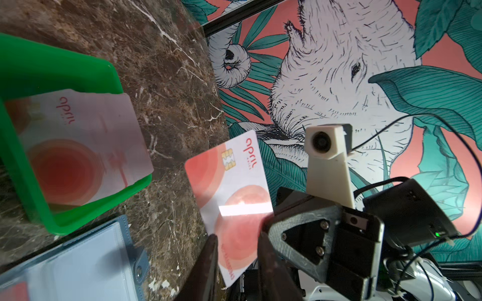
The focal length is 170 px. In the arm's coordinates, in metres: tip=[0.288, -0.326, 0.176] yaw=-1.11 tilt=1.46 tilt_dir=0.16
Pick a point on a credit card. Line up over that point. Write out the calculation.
Credit card: at (229, 187)
Going straight down, the gripper lands at: (227, 242)
Gap right in the image: about -0.018 m
Gap up in the image: about 0.021 m
Image right, in the arm's axes = (cos(yaw), sin(yaw)) = (cos(-1.11), sin(-1.11)) = (0.445, -0.896)
Image up, in the arm's axes = (-sin(yaw), cos(yaw)) = (0.896, 0.445)
Move = gap right * image right + gap up * image up = -0.018 * (0.445, -0.896) + 0.021 * (0.896, 0.445) = (0.011, 0.025) m
New position = tip + move = (0.288, -0.326) + (0.011, 0.025) = (0.299, -0.301) m
Distance to move = sqrt(0.011^2 + 0.025^2) = 0.027 m
Lined up already (within 0.02 m)? 0.027 >= 0.02, so no
